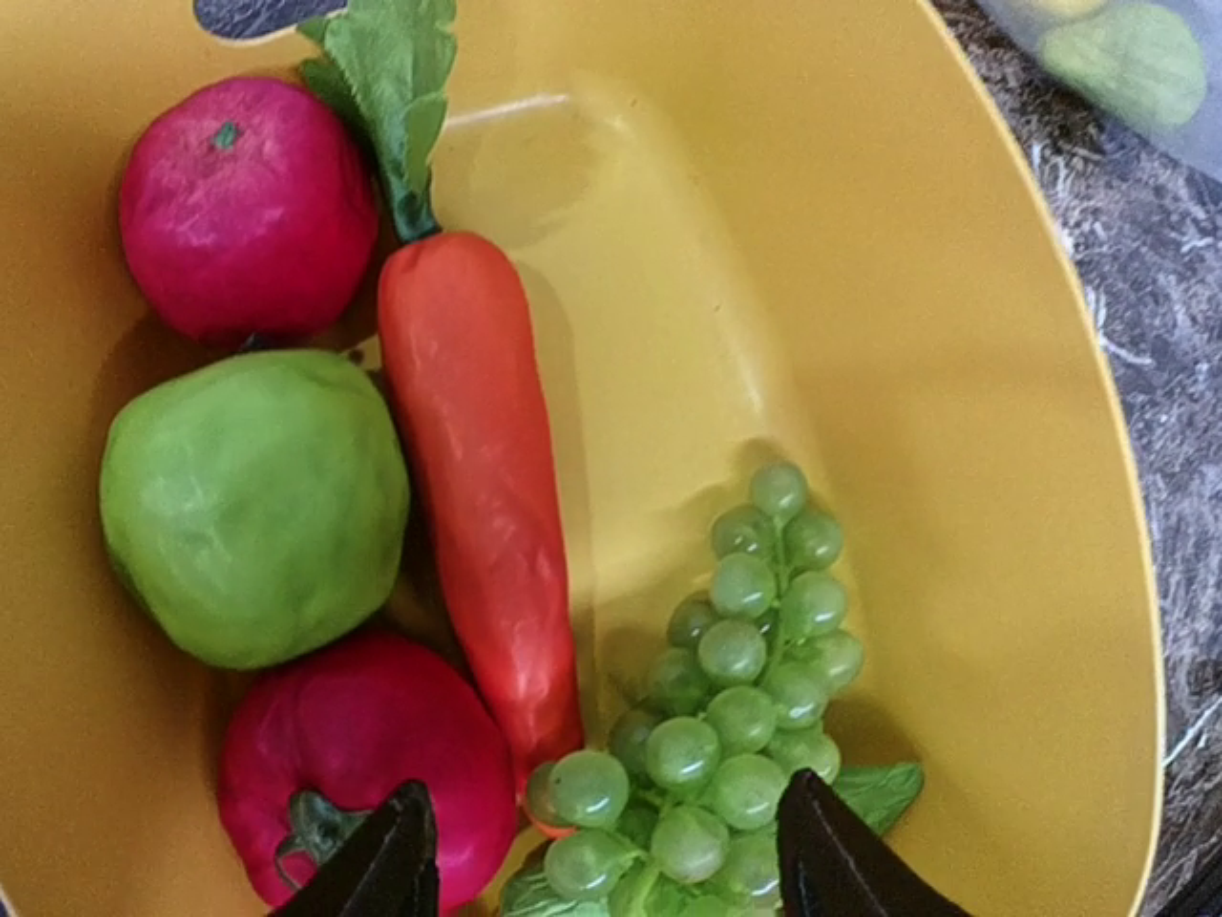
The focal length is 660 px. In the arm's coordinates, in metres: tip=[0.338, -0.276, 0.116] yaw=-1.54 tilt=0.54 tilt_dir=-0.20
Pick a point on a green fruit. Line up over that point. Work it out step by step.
Green fruit: at (256, 472)
Going straight down, the gripper lands at: (571, 697)
Error right in the picture ≈ -0.064 m
Error up in the picture ≈ 0.055 m
Picture right, in the arm's axes = (cos(yaw), sin(yaw)) = (cos(-1.54), sin(-1.54)) = (0.031, -1.000)
Picture up, in the arm's axes = (-sin(yaw), cos(yaw)) = (1.000, 0.031)
Move = error right × picture right + error up × picture up = -0.064 × (0.031, -1.000) + 0.055 × (1.000, 0.031) = (0.053, 0.066) m
New position = tip + move = (0.338, -0.276) + (0.053, 0.066) = (0.391, -0.210) m
Distance to move = √(0.053² + 0.066²) = 0.085 m
Lined up already (within 0.02 m)? 0.085 ≥ 0.02, so no
